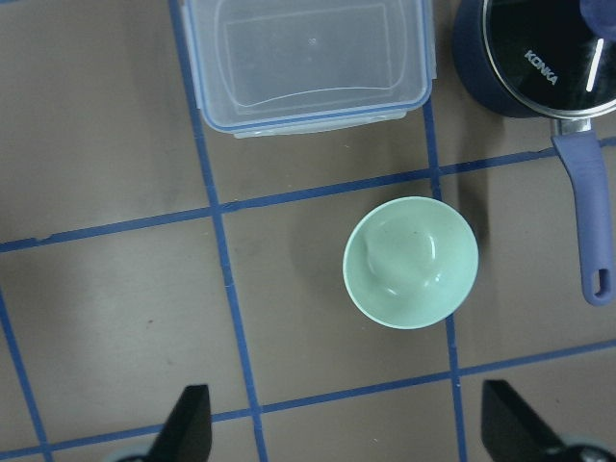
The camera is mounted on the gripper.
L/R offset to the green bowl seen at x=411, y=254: right: 3.8 inches
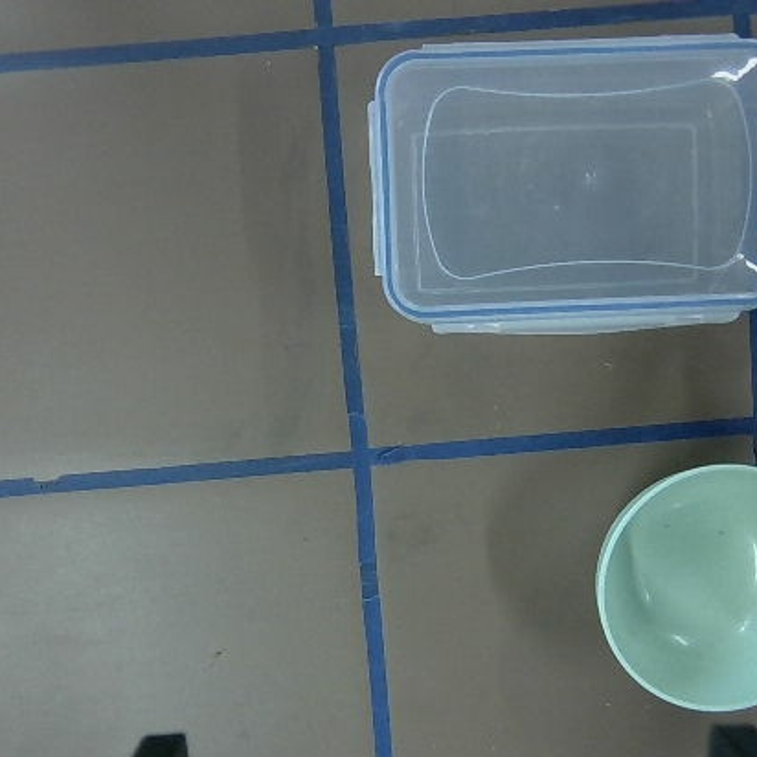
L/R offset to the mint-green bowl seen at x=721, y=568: right: 7.3 inches
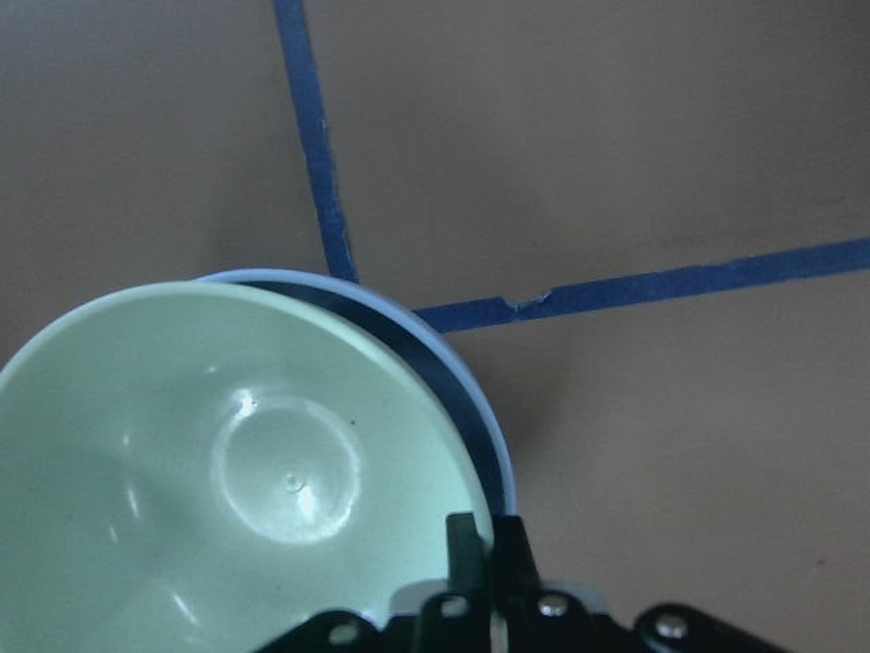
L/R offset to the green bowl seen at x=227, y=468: left: 3.1 inches
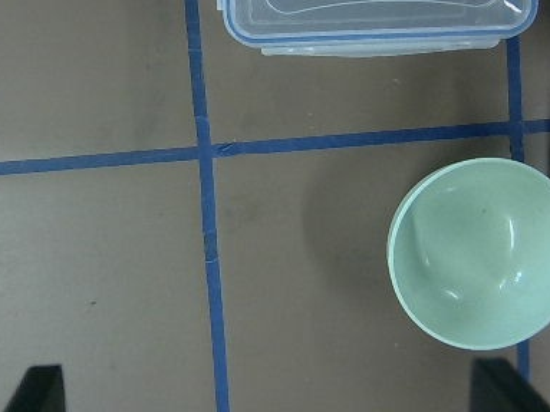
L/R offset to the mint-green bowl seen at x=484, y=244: right: 7.5 inches
